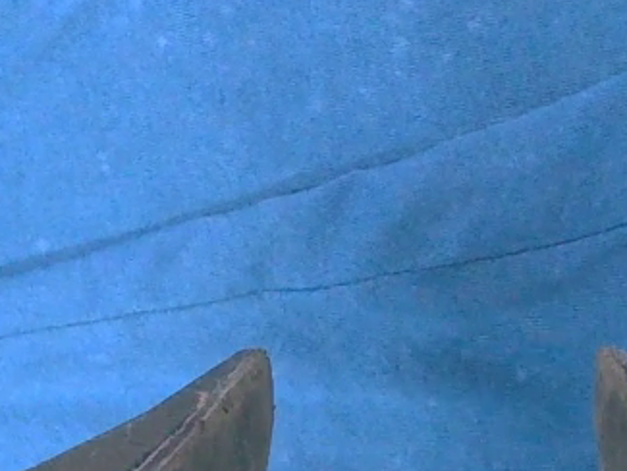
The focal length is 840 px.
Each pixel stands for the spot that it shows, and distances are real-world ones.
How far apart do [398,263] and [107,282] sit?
71mm

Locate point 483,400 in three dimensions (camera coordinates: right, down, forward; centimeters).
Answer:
(3.8, 3.6, 18.2)

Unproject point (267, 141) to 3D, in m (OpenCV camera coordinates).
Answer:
(-0.009, -0.020, 0.186)

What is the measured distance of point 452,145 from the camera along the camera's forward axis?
0.17 metres

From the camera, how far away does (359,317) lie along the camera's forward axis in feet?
0.61

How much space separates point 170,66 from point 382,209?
56 mm

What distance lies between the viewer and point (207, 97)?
0.19 m

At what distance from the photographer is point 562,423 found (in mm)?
177

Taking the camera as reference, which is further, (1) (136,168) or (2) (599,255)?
(1) (136,168)

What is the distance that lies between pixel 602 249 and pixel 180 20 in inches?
4.02

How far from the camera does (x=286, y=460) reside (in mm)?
202

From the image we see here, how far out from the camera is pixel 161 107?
7.55 inches

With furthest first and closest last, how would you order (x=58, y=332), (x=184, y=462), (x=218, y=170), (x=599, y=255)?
(x=58, y=332) → (x=218, y=170) → (x=599, y=255) → (x=184, y=462)

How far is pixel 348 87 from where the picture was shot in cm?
17.7

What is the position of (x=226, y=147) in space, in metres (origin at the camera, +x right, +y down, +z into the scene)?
(-0.018, -0.019, 0.189)

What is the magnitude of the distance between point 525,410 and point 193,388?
0.282ft

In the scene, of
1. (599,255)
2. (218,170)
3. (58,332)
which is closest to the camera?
(599,255)

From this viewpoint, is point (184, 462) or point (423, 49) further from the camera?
point (423, 49)

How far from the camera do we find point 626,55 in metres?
0.16

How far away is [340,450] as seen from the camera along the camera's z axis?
197 millimetres

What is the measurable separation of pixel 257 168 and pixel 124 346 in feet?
0.18

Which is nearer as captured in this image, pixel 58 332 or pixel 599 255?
pixel 599 255
